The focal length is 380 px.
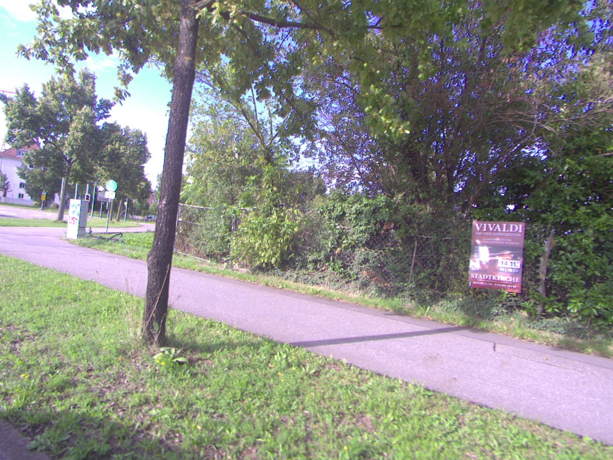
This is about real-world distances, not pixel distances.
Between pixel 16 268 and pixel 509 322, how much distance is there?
9.05 metres

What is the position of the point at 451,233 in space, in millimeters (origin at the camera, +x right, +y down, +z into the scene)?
(2864, 73, 7478)

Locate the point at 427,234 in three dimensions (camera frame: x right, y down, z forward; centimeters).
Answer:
(241, 9, 755)

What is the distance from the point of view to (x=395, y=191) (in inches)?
329

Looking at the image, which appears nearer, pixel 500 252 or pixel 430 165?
pixel 500 252

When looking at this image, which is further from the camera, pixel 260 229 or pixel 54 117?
pixel 54 117

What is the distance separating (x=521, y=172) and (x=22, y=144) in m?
26.5

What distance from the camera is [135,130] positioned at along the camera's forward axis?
118ft

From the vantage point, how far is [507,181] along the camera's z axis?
25.3ft

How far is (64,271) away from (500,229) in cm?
854

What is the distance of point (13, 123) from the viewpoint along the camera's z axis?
22720mm

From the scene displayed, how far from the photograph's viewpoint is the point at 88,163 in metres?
27.2

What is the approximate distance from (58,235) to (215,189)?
9134 mm

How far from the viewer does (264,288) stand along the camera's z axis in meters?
8.23

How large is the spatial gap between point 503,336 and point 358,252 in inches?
123

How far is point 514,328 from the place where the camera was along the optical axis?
6222 millimetres

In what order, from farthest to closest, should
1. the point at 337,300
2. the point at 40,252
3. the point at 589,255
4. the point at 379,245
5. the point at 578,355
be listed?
the point at 40,252
the point at 379,245
the point at 337,300
the point at 589,255
the point at 578,355

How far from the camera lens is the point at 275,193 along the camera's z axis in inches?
361

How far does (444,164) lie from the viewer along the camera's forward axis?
7.50 m

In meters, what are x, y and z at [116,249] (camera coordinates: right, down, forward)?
(-6.23, 0.63, 12.33)

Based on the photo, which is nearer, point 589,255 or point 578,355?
point 578,355

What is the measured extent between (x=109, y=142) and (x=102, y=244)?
47.1ft

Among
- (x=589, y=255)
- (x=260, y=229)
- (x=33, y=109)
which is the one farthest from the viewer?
(x=33, y=109)
